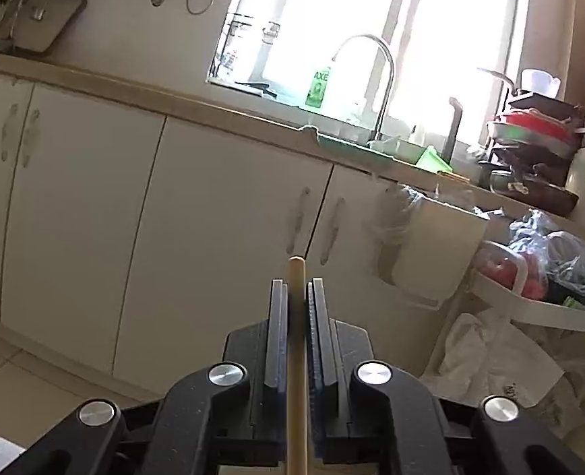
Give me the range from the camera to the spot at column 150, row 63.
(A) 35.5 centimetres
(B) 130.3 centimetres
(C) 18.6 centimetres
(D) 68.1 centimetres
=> (B)
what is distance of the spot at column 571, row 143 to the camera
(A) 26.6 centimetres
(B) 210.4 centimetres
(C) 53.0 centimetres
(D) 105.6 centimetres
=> (D)
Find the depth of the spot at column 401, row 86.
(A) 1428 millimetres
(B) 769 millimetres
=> (A)
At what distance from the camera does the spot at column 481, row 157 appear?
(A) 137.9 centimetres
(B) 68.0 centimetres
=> (A)
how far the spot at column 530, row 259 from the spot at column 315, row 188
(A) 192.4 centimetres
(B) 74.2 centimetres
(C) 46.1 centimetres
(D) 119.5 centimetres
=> (C)
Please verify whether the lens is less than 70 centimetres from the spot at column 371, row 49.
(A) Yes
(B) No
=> (B)
